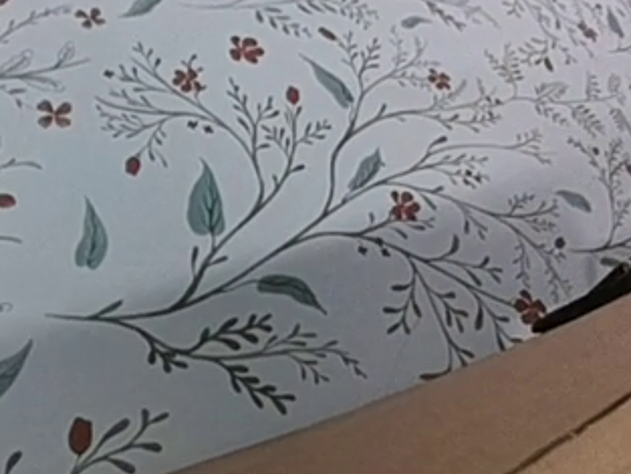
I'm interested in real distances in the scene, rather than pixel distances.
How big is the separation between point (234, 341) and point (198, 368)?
1.6 centimetres

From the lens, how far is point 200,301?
23.1cm

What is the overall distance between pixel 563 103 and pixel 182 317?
27.3 centimetres

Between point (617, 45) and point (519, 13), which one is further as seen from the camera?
point (617, 45)

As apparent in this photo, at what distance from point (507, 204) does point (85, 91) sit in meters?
0.197

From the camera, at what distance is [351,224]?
0.275 meters

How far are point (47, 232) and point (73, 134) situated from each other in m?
0.043

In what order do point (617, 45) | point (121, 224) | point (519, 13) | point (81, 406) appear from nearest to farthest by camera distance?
point (81, 406) < point (121, 224) < point (519, 13) < point (617, 45)

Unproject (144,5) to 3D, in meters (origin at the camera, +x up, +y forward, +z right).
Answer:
(0.103, 0.284, -0.071)

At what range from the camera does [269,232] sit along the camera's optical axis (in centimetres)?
25.6

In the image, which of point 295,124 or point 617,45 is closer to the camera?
point 295,124

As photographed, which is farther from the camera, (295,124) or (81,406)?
(295,124)

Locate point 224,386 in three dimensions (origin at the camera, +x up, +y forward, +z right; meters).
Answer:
(-0.049, 0.221, -0.029)

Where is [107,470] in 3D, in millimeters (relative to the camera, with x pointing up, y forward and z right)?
(-70, 192, -62)

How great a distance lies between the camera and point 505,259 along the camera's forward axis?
1.003 ft

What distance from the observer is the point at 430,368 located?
0.261 m

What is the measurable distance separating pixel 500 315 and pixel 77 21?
0.709 feet

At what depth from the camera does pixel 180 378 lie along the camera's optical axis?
216 mm

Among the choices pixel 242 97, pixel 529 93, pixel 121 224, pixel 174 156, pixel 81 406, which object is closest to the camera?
pixel 81 406

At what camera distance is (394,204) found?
0.952ft

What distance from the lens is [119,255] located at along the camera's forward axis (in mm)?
226

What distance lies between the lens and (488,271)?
0.978 ft

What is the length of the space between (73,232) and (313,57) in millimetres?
145
